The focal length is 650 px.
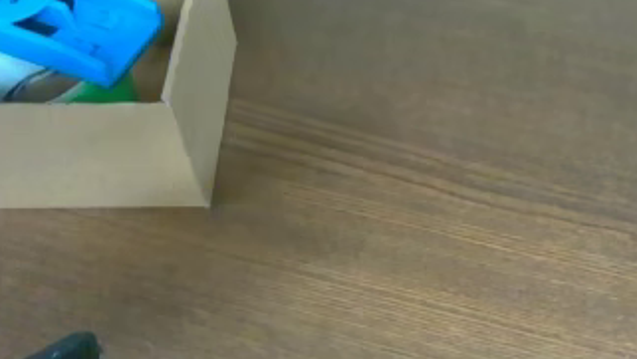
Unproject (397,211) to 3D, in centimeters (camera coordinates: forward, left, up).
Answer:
(38.9, -4.9, -1.9)

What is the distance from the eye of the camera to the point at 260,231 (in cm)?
38.8

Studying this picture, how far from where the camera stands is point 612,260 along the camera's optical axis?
0.36 metres

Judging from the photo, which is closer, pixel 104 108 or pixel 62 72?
pixel 104 108

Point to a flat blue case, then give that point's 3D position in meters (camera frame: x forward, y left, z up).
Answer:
[10,0], at (0.353, 0.156, 0.093)

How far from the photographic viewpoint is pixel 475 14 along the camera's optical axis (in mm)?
471

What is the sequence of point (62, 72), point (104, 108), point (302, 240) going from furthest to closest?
point (302, 240)
point (62, 72)
point (104, 108)

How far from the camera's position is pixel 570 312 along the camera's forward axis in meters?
0.35

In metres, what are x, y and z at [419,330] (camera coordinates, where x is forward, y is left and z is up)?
(0.350, -0.056, -0.081)

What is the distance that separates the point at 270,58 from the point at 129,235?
0.15m

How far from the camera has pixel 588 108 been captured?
0.42 metres

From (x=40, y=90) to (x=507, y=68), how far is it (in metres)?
0.29

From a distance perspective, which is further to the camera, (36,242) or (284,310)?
(36,242)

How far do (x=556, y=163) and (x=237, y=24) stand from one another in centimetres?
24.6

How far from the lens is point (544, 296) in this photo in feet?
1.16

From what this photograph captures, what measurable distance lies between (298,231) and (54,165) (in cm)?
13.4

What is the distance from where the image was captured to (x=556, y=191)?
38.7cm

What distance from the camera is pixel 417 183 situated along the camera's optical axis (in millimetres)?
398
